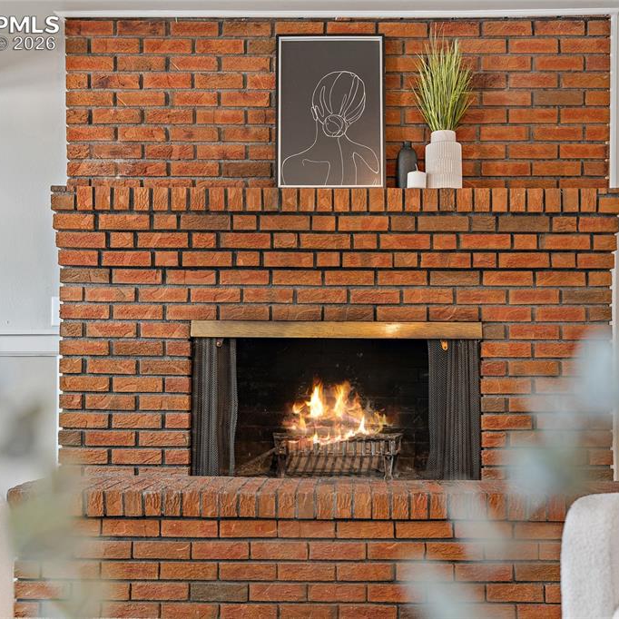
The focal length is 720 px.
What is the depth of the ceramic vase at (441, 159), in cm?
278.0
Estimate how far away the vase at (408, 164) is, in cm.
280.0
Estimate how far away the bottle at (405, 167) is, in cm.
280.0
